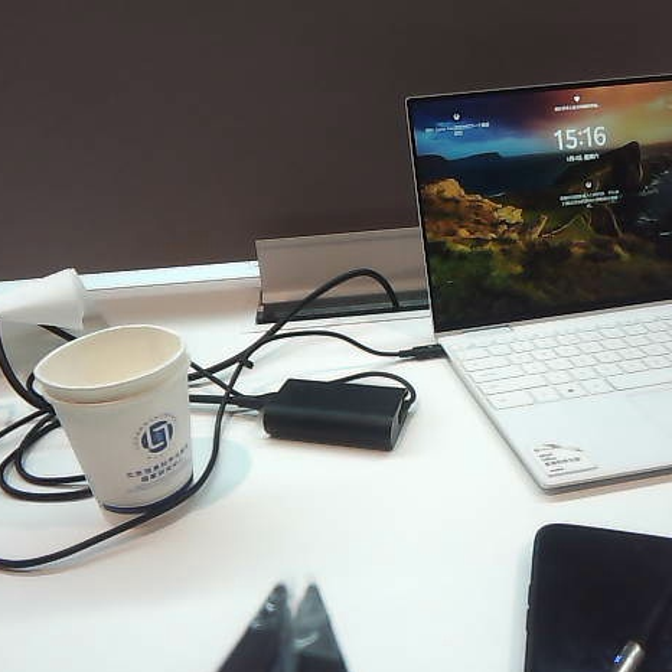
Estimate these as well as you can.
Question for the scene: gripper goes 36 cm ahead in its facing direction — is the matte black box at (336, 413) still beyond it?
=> no
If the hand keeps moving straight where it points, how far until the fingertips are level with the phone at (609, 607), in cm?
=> about 13.0 cm
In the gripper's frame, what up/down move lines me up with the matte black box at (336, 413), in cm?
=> down 16.4 cm
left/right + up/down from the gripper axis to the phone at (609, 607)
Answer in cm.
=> right 11.4 cm / down 15.6 cm
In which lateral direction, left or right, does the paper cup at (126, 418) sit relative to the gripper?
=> left
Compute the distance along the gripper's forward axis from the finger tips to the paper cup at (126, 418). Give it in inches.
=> about 8.1 in
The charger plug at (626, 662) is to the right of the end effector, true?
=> yes
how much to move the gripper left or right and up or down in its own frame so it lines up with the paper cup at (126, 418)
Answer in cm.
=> left 11.2 cm / down 11.3 cm
